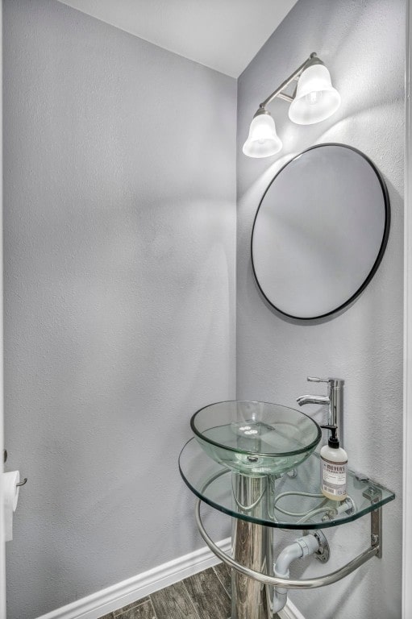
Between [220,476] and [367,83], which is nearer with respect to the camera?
[367,83]

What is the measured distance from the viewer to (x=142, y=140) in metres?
1.25

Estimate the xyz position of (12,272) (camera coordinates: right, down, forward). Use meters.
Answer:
(-0.68, -0.13, 1.04)

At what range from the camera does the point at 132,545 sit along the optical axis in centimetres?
123

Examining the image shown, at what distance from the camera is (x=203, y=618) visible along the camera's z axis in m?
1.16

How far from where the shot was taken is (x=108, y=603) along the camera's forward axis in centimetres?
118

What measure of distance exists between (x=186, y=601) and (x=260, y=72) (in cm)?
230

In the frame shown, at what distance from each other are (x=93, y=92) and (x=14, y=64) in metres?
0.26

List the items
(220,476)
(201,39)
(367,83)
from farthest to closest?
1. (201,39)
2. (220,476)
3. (367,83)

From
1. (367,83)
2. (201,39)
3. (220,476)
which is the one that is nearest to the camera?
(367,83)

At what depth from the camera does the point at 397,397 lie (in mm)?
778

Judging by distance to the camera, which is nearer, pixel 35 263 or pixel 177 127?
pixel 35 263

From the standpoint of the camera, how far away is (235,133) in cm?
147

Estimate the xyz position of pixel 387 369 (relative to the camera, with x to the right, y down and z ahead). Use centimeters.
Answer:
(49, 16, 80)

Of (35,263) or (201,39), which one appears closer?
(35,263)

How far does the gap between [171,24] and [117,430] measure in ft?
5.48

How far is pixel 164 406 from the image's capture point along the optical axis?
129 cm

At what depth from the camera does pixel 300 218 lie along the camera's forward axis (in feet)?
3.56

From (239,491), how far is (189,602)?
0.79m

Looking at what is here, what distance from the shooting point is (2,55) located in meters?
1.02

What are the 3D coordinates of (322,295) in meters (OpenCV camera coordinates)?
(0.39, -0.05, 1.00)

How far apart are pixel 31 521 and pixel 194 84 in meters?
1.91

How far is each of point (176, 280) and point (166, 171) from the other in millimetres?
484
